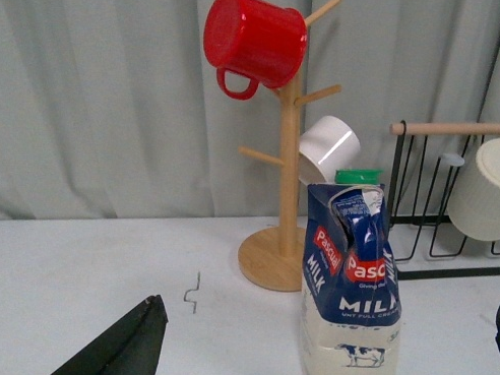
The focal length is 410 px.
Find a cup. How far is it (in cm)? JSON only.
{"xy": [253, 38], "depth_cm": 33.3}
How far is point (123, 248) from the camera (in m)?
0.543
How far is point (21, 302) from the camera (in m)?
0.454
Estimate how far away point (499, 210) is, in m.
0.427
